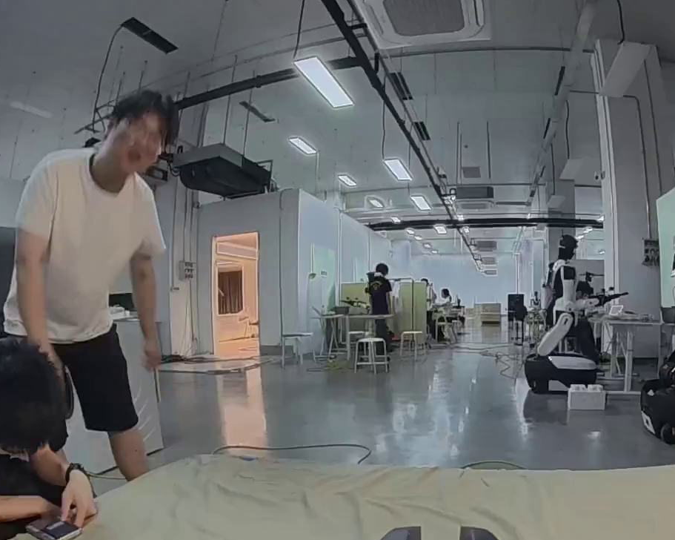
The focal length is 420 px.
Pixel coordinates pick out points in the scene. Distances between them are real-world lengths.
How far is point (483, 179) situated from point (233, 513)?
26.702 ft

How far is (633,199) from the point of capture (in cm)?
485.2

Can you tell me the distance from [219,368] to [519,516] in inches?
232.42

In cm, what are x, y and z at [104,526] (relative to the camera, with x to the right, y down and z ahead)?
(-49.1, 45.0, 65.0)

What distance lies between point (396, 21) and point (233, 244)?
5.499m

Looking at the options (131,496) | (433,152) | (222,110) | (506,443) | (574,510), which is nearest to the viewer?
(574,510)

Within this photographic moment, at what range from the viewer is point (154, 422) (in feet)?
7.948

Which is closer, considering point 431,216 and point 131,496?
point 131,496

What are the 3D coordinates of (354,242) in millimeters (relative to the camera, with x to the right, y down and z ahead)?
(302, -514, 7822)

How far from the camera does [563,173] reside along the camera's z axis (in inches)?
256.51

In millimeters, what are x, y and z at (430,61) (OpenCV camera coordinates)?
(1299, -3463, 6340)

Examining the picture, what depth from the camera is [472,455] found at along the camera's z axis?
215.8cm

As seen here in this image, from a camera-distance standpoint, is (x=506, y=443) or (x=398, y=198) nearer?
(x=506, y=443)

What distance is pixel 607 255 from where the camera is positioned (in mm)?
5178

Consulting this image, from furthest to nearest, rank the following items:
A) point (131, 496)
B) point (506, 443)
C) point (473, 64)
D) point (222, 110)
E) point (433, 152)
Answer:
point (433, 152)
point (222, 110)
point (473, 64)
point (506, 443)
point (131, 496)

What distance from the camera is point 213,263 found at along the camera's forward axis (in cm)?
766.3

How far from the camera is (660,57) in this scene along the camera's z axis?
15.628ft

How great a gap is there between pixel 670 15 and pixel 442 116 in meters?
4.342

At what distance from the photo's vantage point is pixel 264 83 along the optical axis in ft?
15.938

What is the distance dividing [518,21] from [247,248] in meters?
5.848

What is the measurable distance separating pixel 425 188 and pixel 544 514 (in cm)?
755.6

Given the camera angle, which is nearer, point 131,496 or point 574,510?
point 574,510

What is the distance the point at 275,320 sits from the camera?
7189 mm
